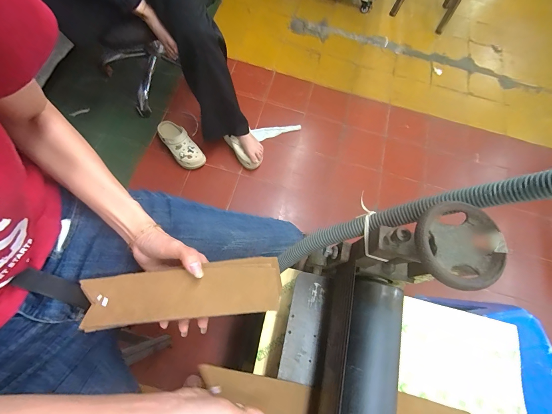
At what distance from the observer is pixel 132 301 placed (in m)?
0.32

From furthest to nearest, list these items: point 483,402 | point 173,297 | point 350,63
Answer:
1. point 350,63
2. point 483,402
3. point 173,297

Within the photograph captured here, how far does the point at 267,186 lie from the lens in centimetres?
113.7

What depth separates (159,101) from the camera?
119.7cm

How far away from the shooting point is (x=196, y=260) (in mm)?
323

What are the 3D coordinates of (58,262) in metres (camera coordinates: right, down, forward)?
(-0.275, 0.070, 0.345)

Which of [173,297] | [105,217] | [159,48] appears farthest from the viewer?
[159,48]

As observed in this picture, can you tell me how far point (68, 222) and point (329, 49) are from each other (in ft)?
4.65

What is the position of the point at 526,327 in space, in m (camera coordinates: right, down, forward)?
(0.518, 0.249, 0.566)

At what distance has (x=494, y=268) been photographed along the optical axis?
0.25 meters

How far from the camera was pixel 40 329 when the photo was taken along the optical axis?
328 millimetres

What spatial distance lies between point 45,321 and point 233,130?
2.680 feet

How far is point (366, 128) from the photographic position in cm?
128.4

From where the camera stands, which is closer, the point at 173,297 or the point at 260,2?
the point at 173,297

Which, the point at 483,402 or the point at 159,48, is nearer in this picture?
the point at 483,402

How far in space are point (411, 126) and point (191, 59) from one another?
992 mm

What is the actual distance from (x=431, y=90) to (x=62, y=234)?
1.57 metres

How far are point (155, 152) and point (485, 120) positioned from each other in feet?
5.06

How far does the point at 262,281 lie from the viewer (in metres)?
0.36

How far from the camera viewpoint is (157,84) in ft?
3.85

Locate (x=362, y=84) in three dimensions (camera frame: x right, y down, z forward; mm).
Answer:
(437, -616, 1380)

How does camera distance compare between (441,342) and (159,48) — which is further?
(159,48)

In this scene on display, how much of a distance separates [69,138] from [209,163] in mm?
788
